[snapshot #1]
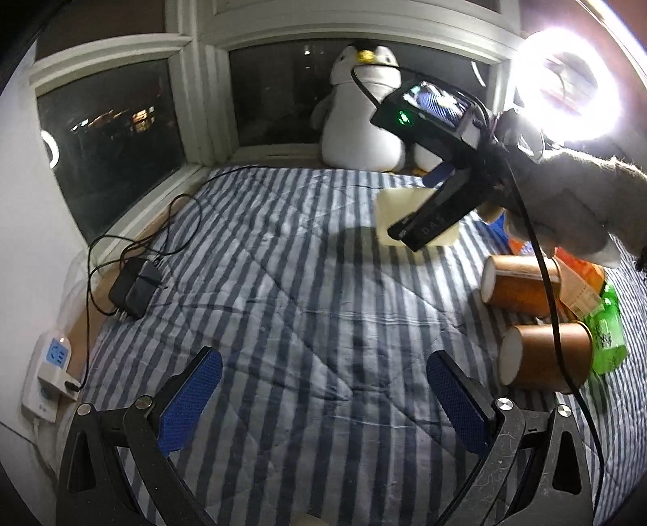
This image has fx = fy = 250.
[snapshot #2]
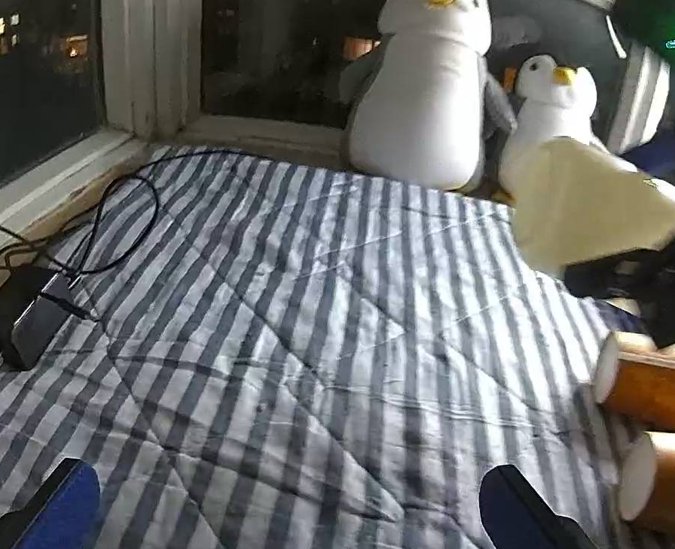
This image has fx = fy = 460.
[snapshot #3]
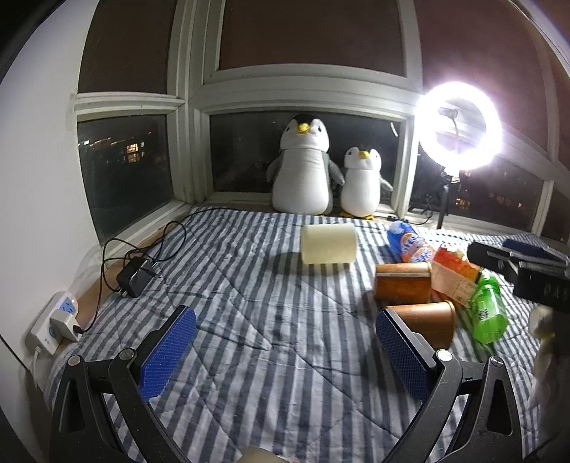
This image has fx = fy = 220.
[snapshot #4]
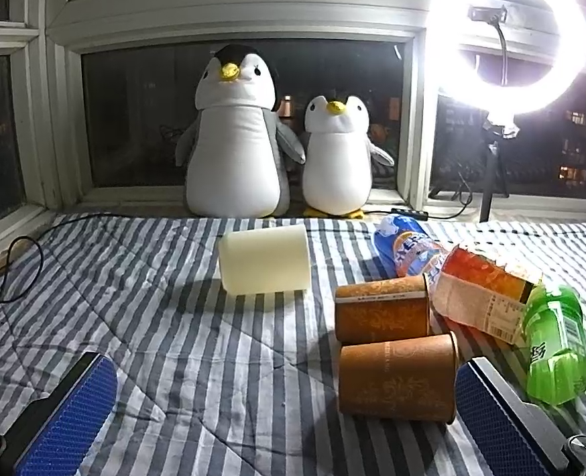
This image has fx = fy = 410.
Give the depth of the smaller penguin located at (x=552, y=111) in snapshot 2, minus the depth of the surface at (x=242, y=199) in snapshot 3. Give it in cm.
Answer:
-23.6 centimeters
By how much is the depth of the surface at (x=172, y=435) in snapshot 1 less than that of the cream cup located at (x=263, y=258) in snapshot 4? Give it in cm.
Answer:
39.4 centimeters
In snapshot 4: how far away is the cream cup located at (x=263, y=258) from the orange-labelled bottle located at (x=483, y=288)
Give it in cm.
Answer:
23.6 centimeters
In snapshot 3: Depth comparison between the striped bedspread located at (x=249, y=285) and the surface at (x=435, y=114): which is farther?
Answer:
The surface at (x=435, y=114)
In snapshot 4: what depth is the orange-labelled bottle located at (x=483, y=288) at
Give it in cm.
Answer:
37.3 centimeters
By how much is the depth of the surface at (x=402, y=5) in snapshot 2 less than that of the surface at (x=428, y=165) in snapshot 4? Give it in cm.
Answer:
27.9 centimeters
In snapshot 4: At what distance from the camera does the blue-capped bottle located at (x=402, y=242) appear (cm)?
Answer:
48.3 centimeters
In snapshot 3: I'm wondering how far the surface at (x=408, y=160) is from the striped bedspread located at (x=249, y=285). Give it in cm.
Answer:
61.0 centimeters
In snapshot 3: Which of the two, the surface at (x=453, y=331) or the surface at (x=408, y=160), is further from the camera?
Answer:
The surface at (x=408, y=160)
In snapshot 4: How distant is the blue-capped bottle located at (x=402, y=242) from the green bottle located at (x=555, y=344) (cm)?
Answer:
22.9 centimeters
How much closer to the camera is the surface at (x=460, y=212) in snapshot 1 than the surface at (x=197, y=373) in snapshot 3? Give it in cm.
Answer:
4.7 centimeters
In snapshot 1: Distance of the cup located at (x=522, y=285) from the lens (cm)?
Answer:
19.8 centimeters
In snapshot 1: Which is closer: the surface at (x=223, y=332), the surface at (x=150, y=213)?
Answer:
The surface at (x=223, y=332)
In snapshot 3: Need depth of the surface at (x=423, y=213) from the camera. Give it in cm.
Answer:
65.5 centimeters
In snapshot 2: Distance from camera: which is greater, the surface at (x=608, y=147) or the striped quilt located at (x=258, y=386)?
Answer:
The surface at (x=608, y=147)
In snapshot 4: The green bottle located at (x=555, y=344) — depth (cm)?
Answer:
29.1 centimeters
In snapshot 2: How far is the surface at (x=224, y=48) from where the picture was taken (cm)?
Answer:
65.8 centimeters
